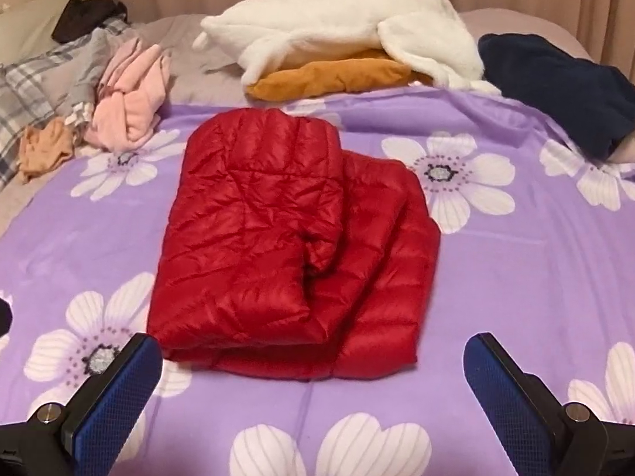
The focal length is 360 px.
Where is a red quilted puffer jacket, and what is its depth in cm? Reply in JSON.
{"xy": [299, 251], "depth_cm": 27.4}
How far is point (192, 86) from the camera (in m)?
0.745
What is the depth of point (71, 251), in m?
0.478
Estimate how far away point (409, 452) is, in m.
0.252
